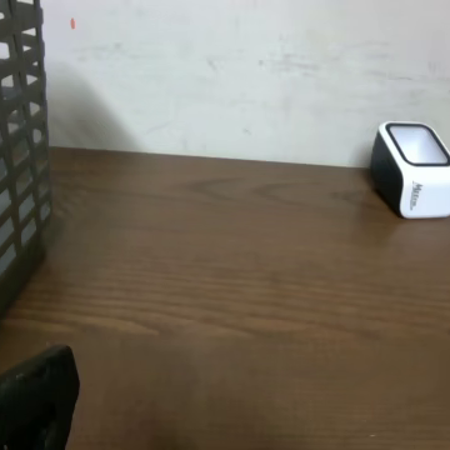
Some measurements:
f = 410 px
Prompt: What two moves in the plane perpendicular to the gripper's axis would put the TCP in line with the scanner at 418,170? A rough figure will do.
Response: Right by 18 cm / down by 8 cm.

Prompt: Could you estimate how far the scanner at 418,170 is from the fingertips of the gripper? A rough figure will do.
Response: Around 44 cm.

